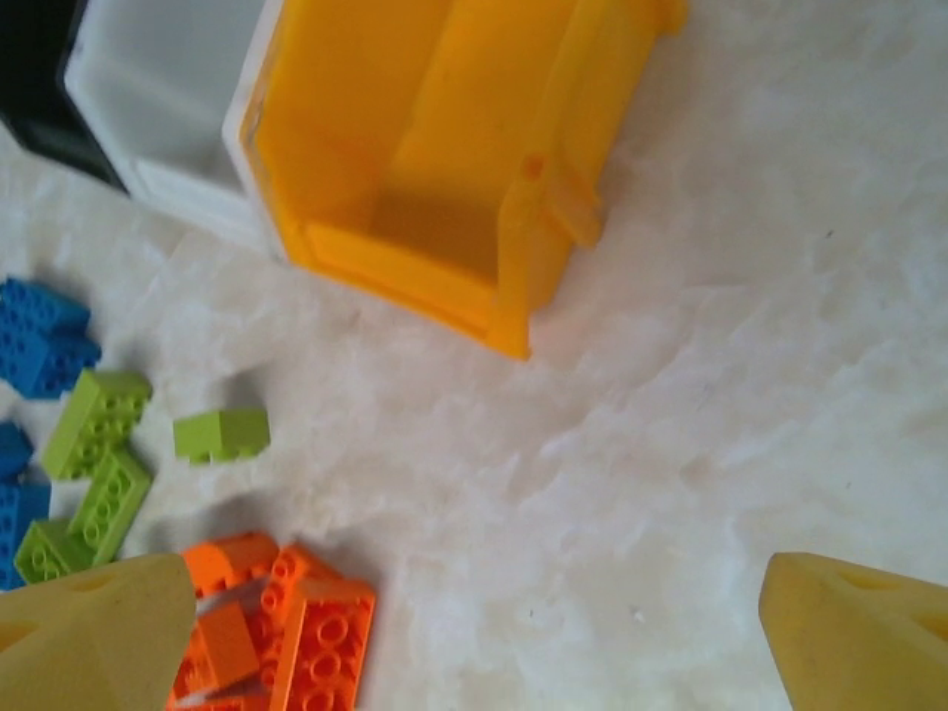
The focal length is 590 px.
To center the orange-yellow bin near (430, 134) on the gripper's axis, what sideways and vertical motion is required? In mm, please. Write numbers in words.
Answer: left by twenty millimetres / up by fifty millimetres
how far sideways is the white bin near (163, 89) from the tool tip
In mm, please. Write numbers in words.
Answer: left by one hundred fifty-one millimetres
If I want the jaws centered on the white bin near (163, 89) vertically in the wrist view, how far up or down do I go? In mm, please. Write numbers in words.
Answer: up by seventy millimetres
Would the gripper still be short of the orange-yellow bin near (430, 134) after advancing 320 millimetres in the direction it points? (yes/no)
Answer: no
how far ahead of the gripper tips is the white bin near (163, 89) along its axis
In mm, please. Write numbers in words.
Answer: two hundred forty-three millimetres
